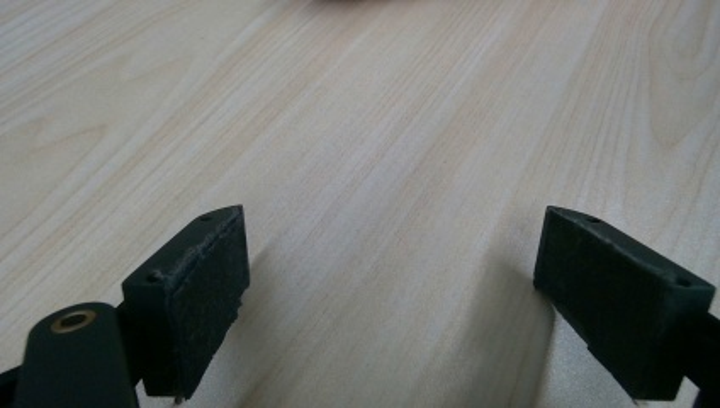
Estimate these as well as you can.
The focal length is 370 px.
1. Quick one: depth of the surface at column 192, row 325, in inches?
Around 2.6 inches.
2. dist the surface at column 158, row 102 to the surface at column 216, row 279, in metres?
Around 0.090 metres.
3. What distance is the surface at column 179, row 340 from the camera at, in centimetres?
Around 6.3 centimetres.
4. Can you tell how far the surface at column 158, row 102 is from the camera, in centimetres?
Around 13.4 centimetres.
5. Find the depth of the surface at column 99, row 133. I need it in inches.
Around 5.0 inches.
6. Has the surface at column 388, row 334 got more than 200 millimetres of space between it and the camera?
No.
